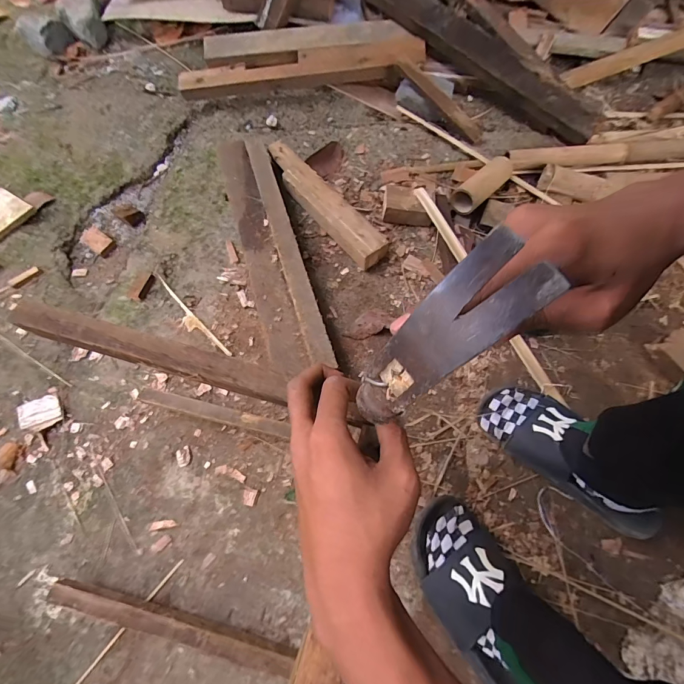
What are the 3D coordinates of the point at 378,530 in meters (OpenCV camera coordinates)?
(0.021, 0.110, 0.214)

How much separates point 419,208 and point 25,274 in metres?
0.775

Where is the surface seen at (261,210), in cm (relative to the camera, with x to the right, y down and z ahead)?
(-15.4, -25.1, 69.9)

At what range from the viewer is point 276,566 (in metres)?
0.511

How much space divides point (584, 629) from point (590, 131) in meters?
0.925

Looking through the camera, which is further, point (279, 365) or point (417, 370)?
point (279, 365)

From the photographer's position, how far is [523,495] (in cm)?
55.0

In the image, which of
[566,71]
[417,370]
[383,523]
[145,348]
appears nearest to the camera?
[417,370]

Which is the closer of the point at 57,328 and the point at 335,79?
the point at 57,328

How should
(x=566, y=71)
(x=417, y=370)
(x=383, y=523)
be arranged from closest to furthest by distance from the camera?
(x=417, y=370)
(x=383, y=523)
(x=566, y=71)

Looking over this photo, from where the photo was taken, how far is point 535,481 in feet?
1.821

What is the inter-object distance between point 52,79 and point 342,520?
4.250ft

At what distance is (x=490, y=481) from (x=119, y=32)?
1.387 m

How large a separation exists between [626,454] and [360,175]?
0.675m

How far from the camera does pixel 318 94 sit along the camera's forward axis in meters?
0.890

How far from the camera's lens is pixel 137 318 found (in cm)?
67.8

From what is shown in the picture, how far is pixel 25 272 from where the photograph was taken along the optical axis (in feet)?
2.359

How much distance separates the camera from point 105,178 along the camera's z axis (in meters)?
0.824

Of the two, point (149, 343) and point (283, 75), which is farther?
point (283, 75)

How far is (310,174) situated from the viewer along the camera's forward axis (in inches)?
28.71

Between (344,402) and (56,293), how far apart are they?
728mm

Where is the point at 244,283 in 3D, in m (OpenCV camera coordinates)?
(-0.182, -0.109, 0.684)

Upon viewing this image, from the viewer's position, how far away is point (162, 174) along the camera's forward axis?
842 mm
